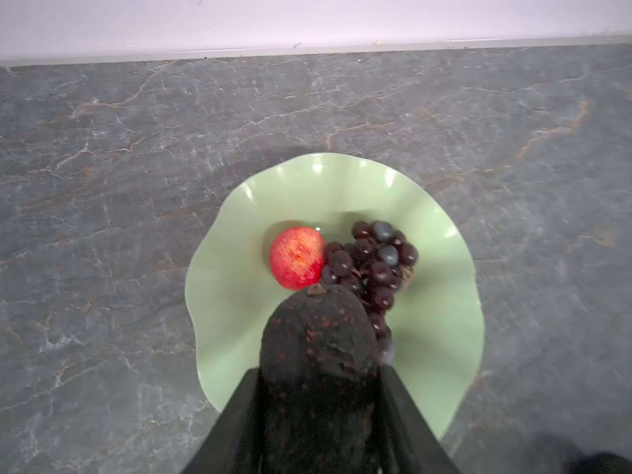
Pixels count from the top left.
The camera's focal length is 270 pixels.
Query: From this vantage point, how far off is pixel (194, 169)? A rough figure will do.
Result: Pixel (194, 169) sits about 30 centimeters away.
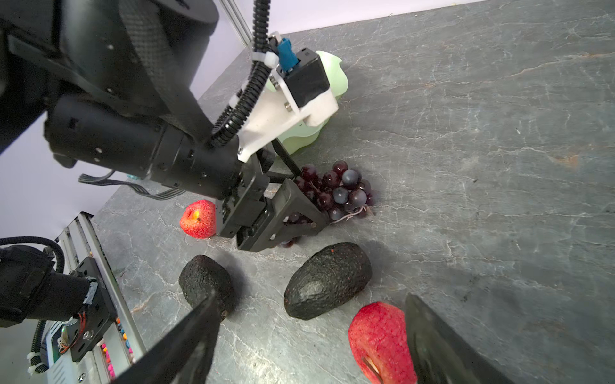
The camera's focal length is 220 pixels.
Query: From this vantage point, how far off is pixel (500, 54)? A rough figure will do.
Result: Pixel (500, 54) sits about 30 centimeters away.
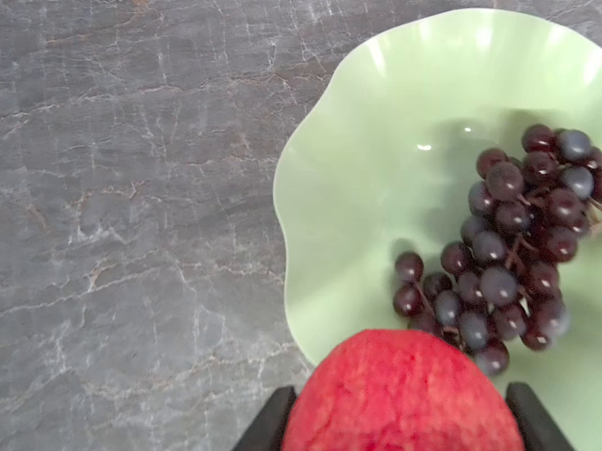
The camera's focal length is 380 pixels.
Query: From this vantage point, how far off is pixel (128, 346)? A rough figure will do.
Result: Pixel (128, 346) sits about 26 centimeters away.
